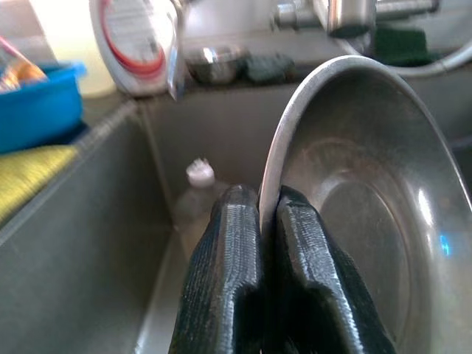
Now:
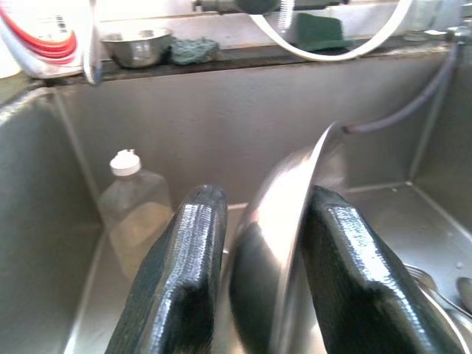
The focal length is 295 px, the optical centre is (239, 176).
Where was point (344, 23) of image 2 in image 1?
[429, 34]
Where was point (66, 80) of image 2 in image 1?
[153, 98]
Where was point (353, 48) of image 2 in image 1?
[439, 60]
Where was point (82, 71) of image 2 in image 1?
[166, 89]
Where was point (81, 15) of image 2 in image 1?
[169, 38]
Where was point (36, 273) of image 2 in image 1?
[121, 267]
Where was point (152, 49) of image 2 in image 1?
[229, 65]
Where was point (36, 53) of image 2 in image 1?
[130, 72]
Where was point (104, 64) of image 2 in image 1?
[186, 82]
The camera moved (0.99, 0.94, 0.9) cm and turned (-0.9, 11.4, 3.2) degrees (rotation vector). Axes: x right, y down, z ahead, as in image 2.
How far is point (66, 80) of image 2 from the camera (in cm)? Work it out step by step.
Same point in image 1: (153, 98)
Lens distortion: small
With the camera's turn undone = (153, 98) rotated by (0.9, -11.4, -3.2) degrees = (79, 93)
Disparity in x = 79 - 66 = 13 px
Pixels from centre = 79 - 239 = -160 px
Depth = (focal length * move right - pixels from centre * move ahead) / disparity = (295 * 0.99 - (-160) * 0.9) / 13 = (292.05 - (-144)) / 13 = 436.05 / 13 = 33.5 cm
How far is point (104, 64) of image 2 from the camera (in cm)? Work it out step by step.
Same point in image 1: (186, 82)
Lens distortion: small
With the camera's turn undone = (186, 82) rotated by (0.9, -11.4, -3.2) degrees = (116, 76)
Disparity in x = 116 - 104 = 12 px
Pixels from centre = 116 - 239 = -123 px
Depth = (focal length * move right - pixels from centre * move ahead) / disparity = (295 * 0.99 - (-123) * 0.9) / 12 = (292.05 - (-110.7)) / 12 = 402.75 / 12 = 33.6 cm
